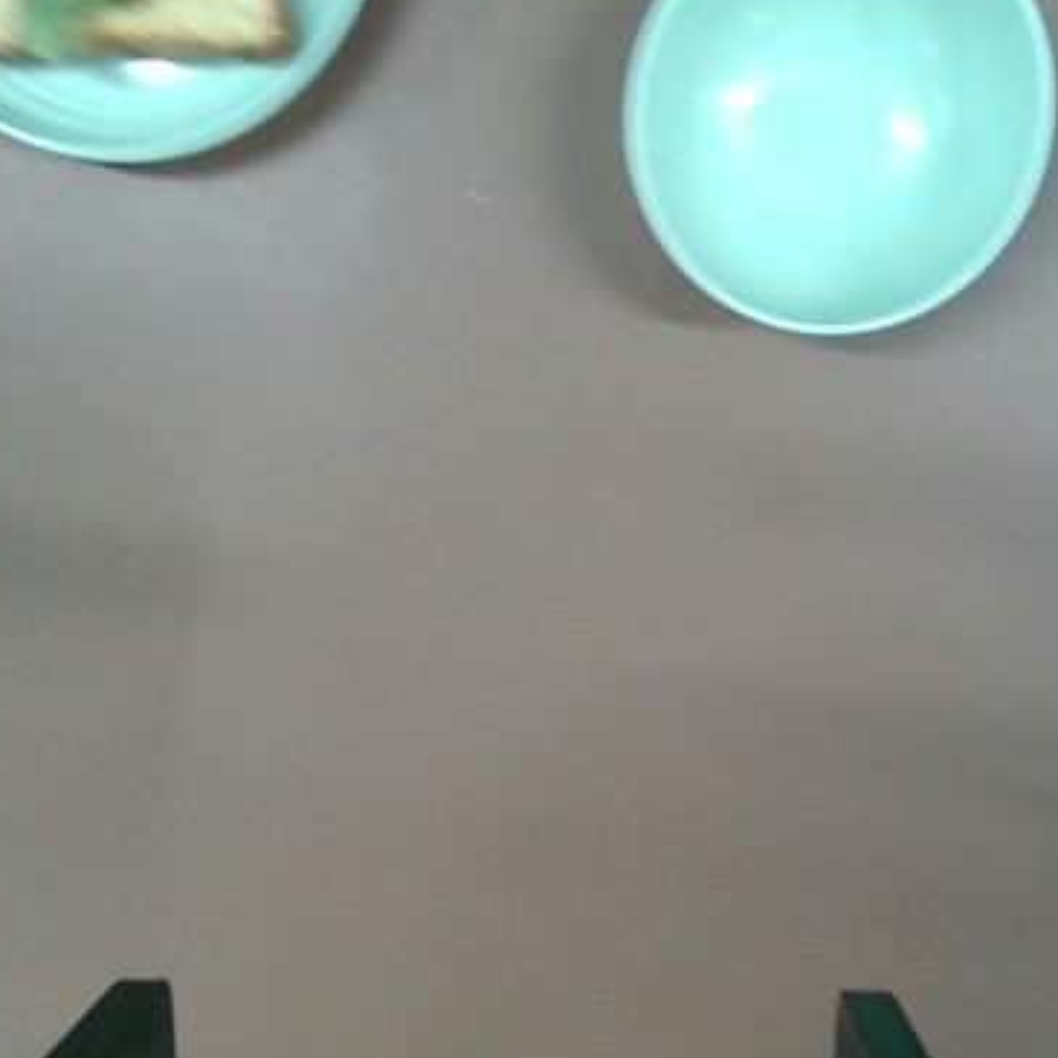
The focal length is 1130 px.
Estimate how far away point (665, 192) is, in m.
0.378
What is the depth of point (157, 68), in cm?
40.0
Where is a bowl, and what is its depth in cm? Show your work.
Position in the image: (842, 79)
Edges: (624, 126), (1053, 126)
Size in pixels = 1053 - 624 = 429 px
True size ≈ 13.6 cm
Depth = focal length · true size / size in pixels = 1130 · 13.6 / 429 = 35.8 cm
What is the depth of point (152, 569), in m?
0.458
